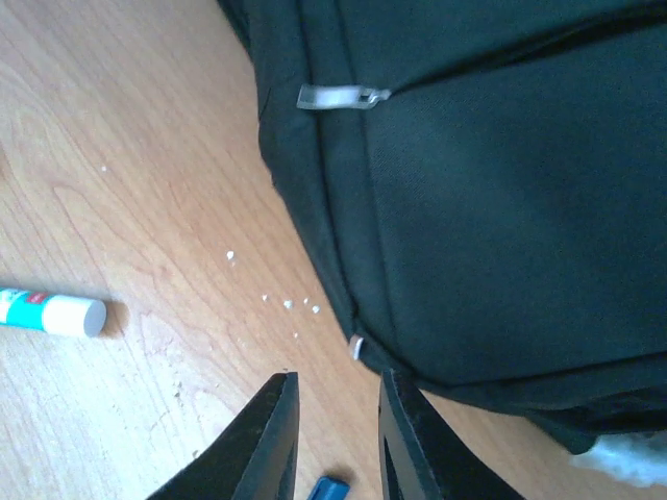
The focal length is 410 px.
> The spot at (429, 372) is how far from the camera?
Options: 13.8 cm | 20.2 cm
13.8 cm
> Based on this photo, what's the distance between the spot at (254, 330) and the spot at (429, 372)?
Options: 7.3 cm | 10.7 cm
10.7 cm
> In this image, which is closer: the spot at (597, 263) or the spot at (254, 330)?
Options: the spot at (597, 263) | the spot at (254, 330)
the spot at (597, 263)
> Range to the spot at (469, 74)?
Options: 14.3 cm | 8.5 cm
14.3 cm
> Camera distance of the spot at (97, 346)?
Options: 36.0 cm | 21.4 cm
21.4 cm
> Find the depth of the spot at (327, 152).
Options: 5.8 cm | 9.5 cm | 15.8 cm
15.8 cm
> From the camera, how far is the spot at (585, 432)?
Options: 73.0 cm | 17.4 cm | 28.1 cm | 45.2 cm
17.4 cm
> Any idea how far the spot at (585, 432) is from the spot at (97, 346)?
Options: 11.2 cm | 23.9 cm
23.9 cm
